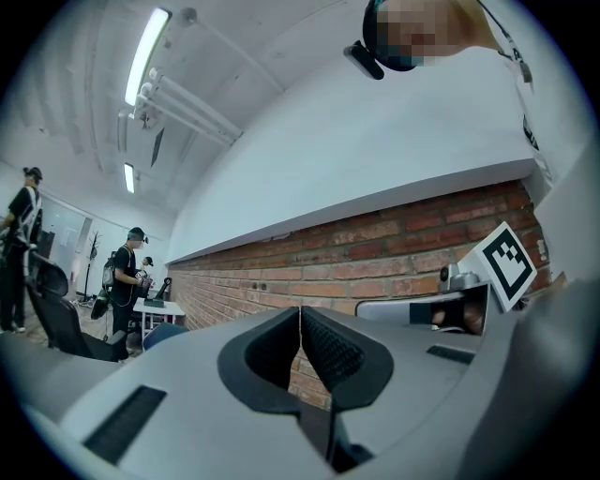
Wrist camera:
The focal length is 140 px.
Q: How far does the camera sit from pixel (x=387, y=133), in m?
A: Roughly 0.335m from the viewpoint.
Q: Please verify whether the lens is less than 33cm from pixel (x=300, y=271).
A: no
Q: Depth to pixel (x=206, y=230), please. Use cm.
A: Estimated at 103.2cm.
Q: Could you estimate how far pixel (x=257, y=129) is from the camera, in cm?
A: It's about 111.2cm away.
